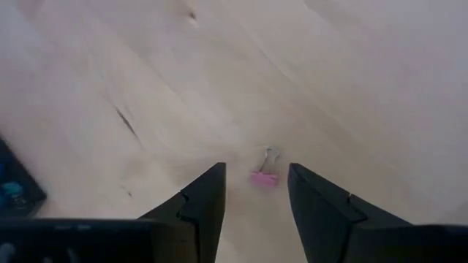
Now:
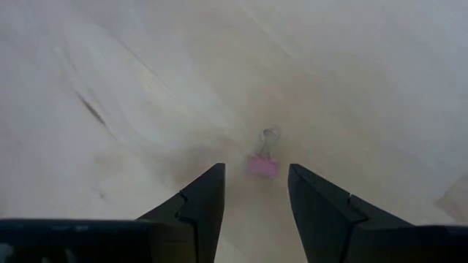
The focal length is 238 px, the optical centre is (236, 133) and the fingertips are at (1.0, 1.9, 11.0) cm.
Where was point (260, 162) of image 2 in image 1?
[262, 176]
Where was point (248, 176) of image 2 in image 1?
[252, 188]
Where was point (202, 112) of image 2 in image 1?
[214, 127]
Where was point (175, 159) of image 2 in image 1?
[190, 167]
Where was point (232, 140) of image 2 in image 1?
[239, 154]
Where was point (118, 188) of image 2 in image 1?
[143, 189]
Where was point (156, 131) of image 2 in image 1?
[176, 141]
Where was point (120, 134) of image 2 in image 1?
[146, 142]
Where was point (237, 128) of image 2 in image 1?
[243, 144]
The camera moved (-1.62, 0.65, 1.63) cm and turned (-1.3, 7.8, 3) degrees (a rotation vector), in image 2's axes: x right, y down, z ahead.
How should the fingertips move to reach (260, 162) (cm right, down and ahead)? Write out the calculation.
In image 1: (262, 176)
Lens distortion: small
With the camera's turn undone = (262, 176) rotated by (1.3, -7.8, -3) degrees = (232, 170)
Shift in x = 232 − 260 = -28 px
Pixels from centre = 232 − 236 = -4 px
Depth = (focal length × move right − pixels from centre × move ahead) / shift = (238 × (-1.62) − (-4) × 1.63) / (-28) = (-385.56 − (-6.52)) / (-28) = -379.04 / (-28) = 13.5 cm
Right of the camera = (x − centre x) × depth / focal length = (260 − 236) × 13.5 / 238 = 1.4 cm
Down from the camera = (y − centre y) × depth / focal length = (162 − 133) × 13.5 / 238 = 1.6 cm
Offset = (right, down, depth) − fingertips = (1.4, 1.6, 13.5) − (1.0, 1.9, 11.0) = (0.4, -0.3, 2.5) cm
Between the fingers? no
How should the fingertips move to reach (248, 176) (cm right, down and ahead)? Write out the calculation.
In image 1: (252, 188)
Lens distortion: small
With the camera's turn undone = (252, 188) rotated by (1.3, -7.8, -3) degrees = (222, 182)
Shift in x = 222 − 248 = -26 px
Pixels from centre = 222 − 236 = -14 px
Depth = (focal length × move right − pixels from centre × move ahead) / shift = (238 × (-1.62) − (-14) × 1.63) / (-26) = (-385.56 − (-22.82)) / (-26) = -362.74 / (-26) = 14.0 cm
Right of the camera = (x − centre x) × depth / focal length = (248 − 236) × 14.0 / 238 = 0.7 cm
Down from the camera = (y − centre y) × depth / focal length = (176 − 133) × 14.0 / 238 = 2.5 cm
Offset = (right, down, depth) − fingertips = (0.7, 2.5, 14.0) − (1.0, 1.9, 11.0) = (-0.3, 0.6, 3.0) cm
Between the fingers? no
